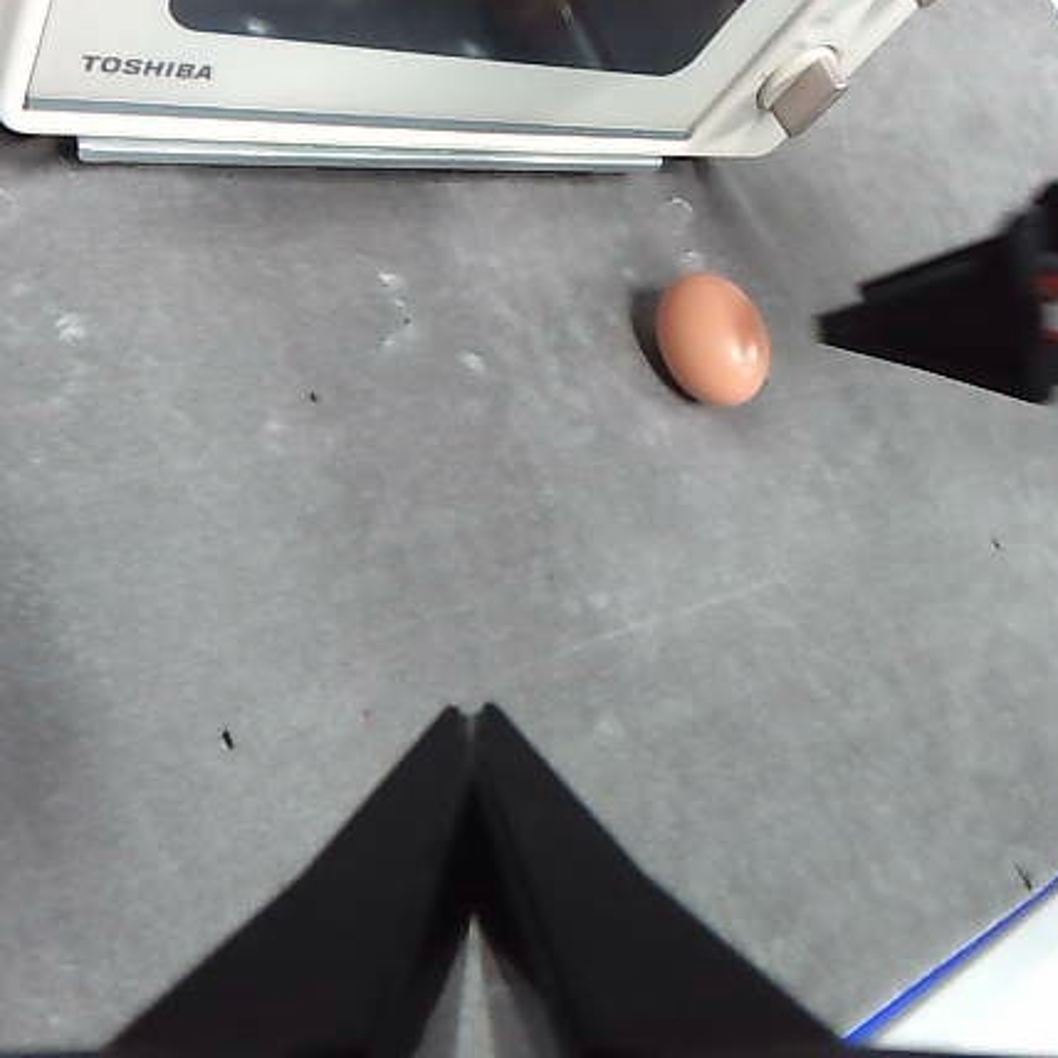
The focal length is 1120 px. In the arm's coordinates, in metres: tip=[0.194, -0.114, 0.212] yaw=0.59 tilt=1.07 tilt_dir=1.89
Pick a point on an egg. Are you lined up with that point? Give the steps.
Egg: pixel (715, 347)
Going straight down, the gripper lands at: (114, 1050)
Error right in the picture ~ 0.184 m
Error up in the picture ~ 0.266 m
Picture right, in the arm's axes = (cos(yaw), sin(yaw)) = (cos(0.59), sin(0.59)) = (0.831, 0.556)
Picture up, in the arm's axes = (-sin(yaw), cos(yaw)) = (-0.556, 0.831)
Move = error right * picture right + error up * picture up = 0.184 * (0.831, 0.556) + 0.266 * (-0.556, 0.831) = (0.005, 0.323) m
Target = tip + move = (0.194, -0.114) + (0.005, 0.323) = (0.199, 0.209) m
Distance to move = sqrt(0.005**2 + 0.323**2) = 0.323 m
Lined up (within 0.02 m)? 0.323 >= 0.02, so no
